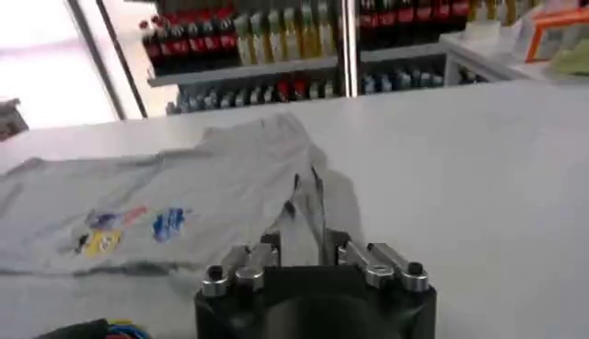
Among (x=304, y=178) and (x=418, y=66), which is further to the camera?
(x=418, y=66)

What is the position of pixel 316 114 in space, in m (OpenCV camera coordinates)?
(0.036, -0.119, 0.600)

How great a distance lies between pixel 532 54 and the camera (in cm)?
70.8

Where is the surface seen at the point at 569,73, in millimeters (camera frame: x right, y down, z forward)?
(557, -209, 620)

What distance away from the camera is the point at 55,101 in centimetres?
220.6

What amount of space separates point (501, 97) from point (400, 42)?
2.702ft

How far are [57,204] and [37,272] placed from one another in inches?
6.13

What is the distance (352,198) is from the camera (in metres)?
0.36

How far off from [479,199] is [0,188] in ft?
2.35

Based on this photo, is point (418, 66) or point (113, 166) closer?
point (113, 166)

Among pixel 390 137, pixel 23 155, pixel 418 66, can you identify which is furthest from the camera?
pixel 418 66

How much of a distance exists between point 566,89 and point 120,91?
7.756ft

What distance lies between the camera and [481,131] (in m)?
0.46

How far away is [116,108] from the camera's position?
7.071 ft

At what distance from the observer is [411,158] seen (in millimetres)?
420

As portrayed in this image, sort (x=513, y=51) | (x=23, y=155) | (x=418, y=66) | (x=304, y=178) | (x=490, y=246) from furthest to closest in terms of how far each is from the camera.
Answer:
(x=418, y=66) → (x=513, y=51) → (x=23, y=155) → (x=304, y=178) → (x=490, y=246)

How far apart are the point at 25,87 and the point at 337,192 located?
9.086 feet

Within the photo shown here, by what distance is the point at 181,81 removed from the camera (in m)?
1.41

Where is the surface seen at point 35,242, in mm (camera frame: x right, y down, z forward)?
(-320, 82, 367)

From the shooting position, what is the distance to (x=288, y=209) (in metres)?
0.35

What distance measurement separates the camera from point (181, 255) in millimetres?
309

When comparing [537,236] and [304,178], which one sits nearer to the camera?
[537,236]

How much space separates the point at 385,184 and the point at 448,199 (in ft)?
0.24
